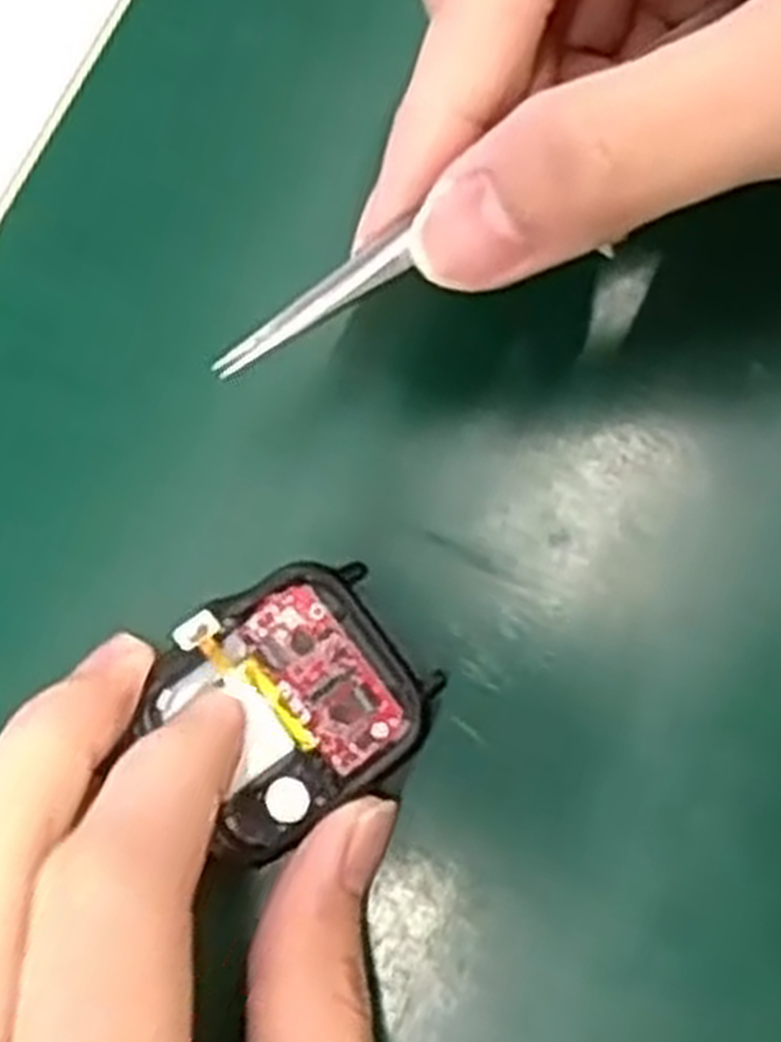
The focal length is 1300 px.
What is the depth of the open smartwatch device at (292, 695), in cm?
21.3
